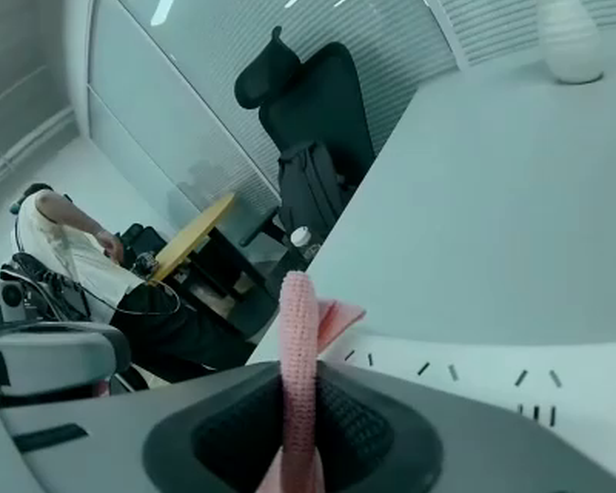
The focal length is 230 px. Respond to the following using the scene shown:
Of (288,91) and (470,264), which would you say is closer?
(470,264)

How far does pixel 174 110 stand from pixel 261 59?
0.96 metres

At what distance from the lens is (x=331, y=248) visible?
276mm

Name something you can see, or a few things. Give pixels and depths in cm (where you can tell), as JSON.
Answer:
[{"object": "cloth", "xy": [297, 368], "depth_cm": 8.8}, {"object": "power strip", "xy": [585, 393]}]

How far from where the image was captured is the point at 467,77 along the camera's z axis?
0.46 m

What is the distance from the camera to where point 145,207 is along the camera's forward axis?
2.82m

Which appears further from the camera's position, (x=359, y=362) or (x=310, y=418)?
(x=359, y=362)

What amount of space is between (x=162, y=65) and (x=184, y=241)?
42.09 inches

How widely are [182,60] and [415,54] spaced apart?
1.15m

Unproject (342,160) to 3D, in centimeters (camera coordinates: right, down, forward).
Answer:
(12.5, -30.9, 81.0)

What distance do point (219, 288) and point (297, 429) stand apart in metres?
2.22

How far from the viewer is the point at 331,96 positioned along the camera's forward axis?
0.69 meters

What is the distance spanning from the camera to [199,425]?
0.05 m

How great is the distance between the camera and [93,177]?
237.0 cm

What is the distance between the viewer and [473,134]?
0.871ft

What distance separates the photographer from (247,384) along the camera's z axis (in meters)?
0.08

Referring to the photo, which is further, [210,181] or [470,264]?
[210,181]

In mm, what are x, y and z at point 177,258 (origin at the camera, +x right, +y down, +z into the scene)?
(-615, 54, 1014)
